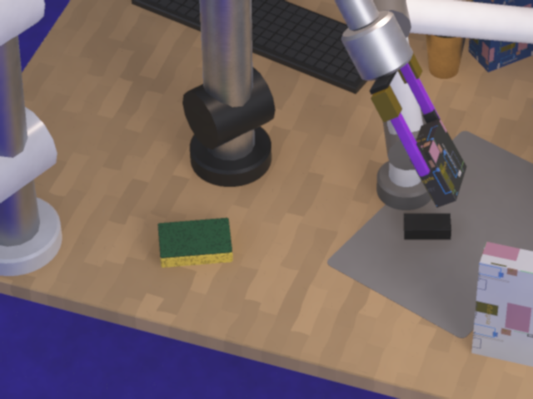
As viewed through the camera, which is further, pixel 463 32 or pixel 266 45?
pixel 266 45

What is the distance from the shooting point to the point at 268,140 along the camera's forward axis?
117.39 inches

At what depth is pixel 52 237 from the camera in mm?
2846

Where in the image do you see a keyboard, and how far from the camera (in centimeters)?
(283, 37), 317.9 centimeters

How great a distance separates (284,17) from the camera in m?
3.216

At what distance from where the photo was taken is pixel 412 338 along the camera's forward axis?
2743mm

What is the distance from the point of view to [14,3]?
8.285 ft

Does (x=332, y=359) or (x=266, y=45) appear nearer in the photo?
(x=332, y=359)

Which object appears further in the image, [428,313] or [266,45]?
[266,45]

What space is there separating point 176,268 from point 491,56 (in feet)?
2.115

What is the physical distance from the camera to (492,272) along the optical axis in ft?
8.516

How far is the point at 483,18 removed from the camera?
108.14 inches

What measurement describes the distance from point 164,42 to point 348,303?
0.642 meters

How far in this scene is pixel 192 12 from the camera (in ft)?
10.589

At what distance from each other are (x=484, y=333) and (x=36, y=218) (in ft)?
2.189

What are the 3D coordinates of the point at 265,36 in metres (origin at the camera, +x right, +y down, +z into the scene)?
(-0.002, -0.264, 3.181)

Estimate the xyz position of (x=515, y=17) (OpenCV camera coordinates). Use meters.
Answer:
(0.352, -0.257, 2.774)

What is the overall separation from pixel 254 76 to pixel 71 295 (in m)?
0.423
